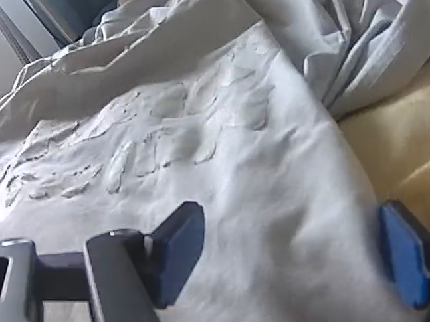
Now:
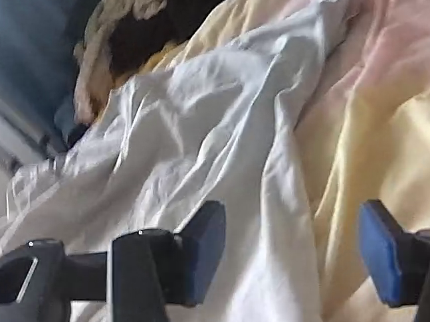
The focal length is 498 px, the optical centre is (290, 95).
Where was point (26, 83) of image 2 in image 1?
out of view
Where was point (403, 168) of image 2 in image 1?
out of view
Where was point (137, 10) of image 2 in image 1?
out of view
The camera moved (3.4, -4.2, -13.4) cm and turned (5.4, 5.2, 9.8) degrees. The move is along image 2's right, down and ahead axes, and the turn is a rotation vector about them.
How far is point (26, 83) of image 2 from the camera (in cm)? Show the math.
Match in image 1: out of view, so can't triangulate
Estimated depth ≈ 148.2 cm
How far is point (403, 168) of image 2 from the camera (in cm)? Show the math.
Match in image 1: out of view, so can't triangulate
Estimated depth ≈ 28.3 cm
